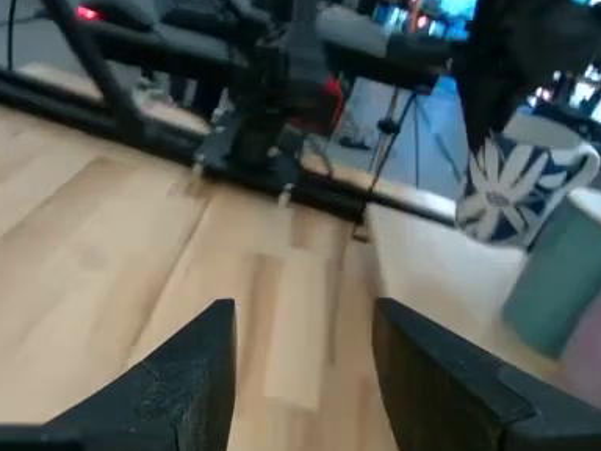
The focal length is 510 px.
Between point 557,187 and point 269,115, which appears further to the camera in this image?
point 269,115

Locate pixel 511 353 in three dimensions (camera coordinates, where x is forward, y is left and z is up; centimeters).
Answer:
(41.5, -16.7, -10.2)

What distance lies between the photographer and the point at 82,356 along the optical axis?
0.32m

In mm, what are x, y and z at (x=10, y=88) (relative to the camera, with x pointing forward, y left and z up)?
(593, 355, 168)

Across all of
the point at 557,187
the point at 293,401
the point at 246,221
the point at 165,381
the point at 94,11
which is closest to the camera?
the point at 165,381

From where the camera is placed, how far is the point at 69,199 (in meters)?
0.46

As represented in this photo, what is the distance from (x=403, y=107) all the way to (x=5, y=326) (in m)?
1.11

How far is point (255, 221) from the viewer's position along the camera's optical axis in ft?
1.80

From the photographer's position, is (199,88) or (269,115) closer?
(269,115)

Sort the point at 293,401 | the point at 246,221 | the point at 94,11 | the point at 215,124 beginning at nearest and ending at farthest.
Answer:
the point at 293,401, the point at 246,221, the point at 215,124, the point at 94,11

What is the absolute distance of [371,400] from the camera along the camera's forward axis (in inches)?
15.00

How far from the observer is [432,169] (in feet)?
11.83

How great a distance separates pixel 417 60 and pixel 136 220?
285 millimetres

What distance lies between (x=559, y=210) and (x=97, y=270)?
1.219ft

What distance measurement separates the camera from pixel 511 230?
18.99 inches

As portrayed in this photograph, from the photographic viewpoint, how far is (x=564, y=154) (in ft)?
1.45

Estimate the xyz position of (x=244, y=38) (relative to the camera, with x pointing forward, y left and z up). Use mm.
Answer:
(960, 107, 356)

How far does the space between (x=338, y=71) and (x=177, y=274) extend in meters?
0.68

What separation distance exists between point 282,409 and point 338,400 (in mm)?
48

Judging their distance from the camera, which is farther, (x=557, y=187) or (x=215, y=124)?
(x=215, y=124)

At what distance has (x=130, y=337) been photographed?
34.9cm

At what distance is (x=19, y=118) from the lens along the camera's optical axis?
1.868 feet

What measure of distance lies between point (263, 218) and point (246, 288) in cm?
13.5
